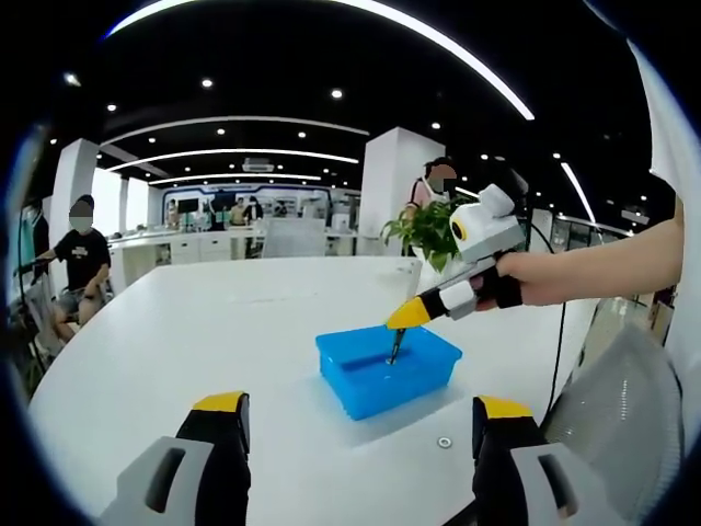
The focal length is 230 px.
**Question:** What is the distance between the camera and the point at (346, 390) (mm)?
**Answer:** 227

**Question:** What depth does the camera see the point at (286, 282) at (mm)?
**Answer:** 728

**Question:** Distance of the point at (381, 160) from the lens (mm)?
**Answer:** 3058

